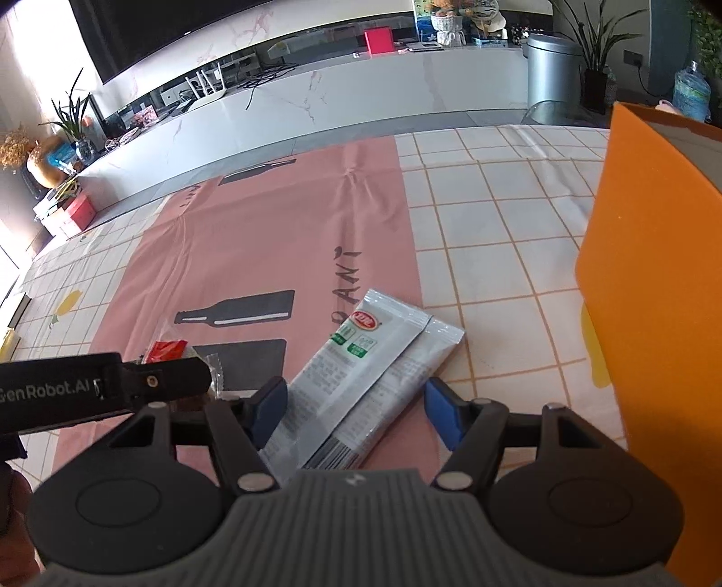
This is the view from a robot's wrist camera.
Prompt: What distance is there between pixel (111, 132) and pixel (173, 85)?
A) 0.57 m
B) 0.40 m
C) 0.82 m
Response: A

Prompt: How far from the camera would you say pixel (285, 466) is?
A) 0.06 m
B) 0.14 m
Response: B

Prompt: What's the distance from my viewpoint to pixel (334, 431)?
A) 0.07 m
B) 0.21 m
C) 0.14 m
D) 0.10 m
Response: C

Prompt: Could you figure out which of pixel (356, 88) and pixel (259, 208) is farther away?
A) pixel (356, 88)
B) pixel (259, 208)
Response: A

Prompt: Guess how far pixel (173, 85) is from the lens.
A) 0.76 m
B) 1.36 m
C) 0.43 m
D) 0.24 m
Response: B

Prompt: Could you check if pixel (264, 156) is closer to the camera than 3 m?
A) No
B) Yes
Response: B

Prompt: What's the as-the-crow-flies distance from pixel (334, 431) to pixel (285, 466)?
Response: 0.03 m

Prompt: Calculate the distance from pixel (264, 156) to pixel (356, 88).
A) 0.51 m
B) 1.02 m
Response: A

